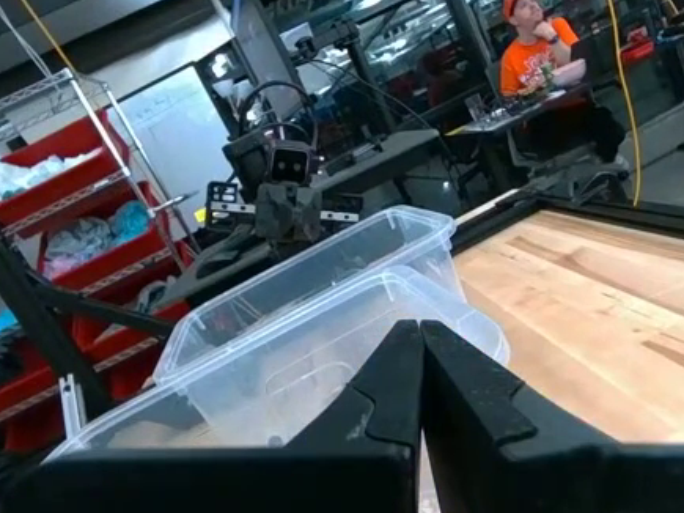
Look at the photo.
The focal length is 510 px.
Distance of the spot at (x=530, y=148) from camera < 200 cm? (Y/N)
N

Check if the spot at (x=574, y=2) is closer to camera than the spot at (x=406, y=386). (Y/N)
N

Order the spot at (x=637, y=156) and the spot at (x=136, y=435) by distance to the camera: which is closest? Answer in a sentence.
The spot at (x=136, y=435) sits closer.

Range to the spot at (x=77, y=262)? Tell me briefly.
Looks like 253 cm.

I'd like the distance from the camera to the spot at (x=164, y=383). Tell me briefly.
Looks like 36 cm.

